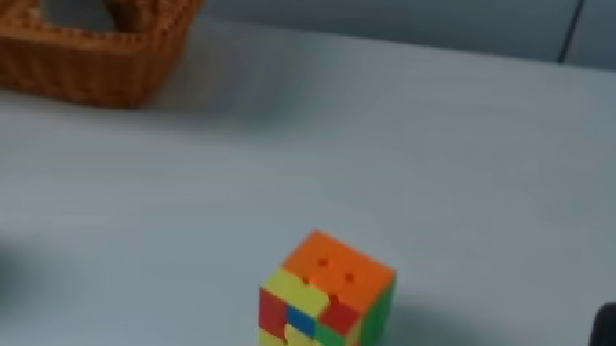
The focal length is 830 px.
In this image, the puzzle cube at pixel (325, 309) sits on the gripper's right.
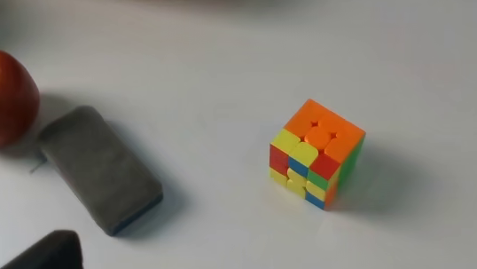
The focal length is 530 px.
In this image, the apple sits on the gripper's left.
